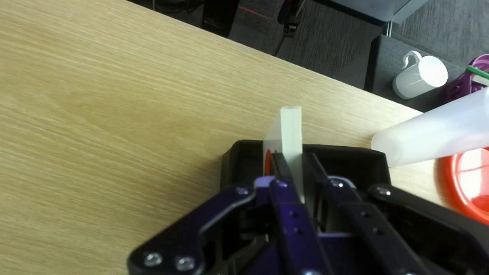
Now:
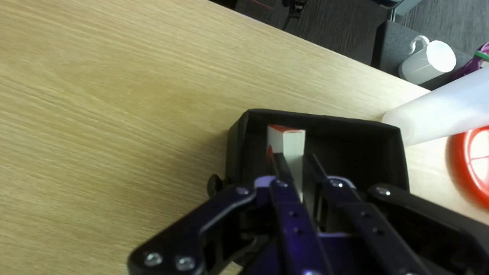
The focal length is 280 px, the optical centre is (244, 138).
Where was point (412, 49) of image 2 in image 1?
[405, 64]
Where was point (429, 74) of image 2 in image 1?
[421, 88]
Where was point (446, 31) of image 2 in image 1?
[444, 38]
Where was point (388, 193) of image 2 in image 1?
on the gripper
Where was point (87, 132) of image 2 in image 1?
[89, 160]
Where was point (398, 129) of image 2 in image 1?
[383, 154]
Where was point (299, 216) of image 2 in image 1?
on the gripper
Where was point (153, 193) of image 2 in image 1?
[151, 218]
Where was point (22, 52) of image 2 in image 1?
[28, 85]
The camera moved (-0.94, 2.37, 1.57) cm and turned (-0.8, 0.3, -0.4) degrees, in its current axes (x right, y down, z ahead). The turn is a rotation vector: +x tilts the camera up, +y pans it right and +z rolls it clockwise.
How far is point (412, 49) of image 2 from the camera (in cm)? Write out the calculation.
Same point in image 1: (405, 64)
Lens distortion: small
With the camera's turn undone = (405, 64) rotated by (0.8, -0.3, 0.4) degrees = (404, 61)
Parallax in y = 61 - 49 = 12 px
Pixels from centre = 61 - 138 = -77 px
Depth = (focal length * move down - pixels from centre * move ahead) / parallax = (280 * 2.37 - (-77) * 1.57) / 12 = (663.6 - (-120.89)) / 12 = 784.49 / 12 = 65.4 cm
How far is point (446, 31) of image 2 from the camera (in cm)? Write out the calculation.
Same point in image 1: (444, 38)
Lens distortion: small
With the camera's turn undone = (444, 38) rotated by (0.8, -0.3, 0.4) degrees = (444, 35)
Parallax in y = 35 - 31 = 4 px, too small to triangulate
Depth by eye: about 164.3 cm
